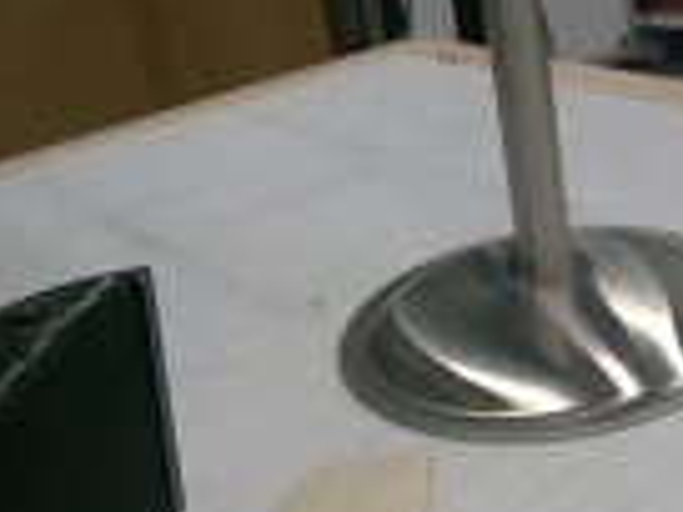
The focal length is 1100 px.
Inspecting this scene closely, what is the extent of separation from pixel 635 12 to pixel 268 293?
9.011ft

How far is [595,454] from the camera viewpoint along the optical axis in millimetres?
296

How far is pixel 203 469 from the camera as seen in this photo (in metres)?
0.334

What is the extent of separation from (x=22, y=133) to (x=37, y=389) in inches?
81.35

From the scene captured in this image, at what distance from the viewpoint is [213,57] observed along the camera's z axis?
2226 mm

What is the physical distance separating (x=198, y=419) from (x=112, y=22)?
1.845m

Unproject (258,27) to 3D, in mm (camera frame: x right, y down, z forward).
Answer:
(-153, -457, 2266)

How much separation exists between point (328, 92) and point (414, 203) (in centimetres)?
22.8

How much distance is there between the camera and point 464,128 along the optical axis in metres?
0.595

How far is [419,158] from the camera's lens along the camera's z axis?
56.0 cm

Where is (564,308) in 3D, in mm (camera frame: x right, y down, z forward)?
(74, 17, 354)

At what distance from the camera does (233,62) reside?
7.387ft

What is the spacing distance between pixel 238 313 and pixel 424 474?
0.144m

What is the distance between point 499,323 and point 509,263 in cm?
4.3

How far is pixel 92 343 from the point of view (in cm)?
8.4

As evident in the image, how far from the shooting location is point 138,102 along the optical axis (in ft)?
7.097

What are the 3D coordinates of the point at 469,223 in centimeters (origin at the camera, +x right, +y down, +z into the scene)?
(5.6, -1.4, 46.7)

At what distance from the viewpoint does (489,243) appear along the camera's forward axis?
1.387 feet
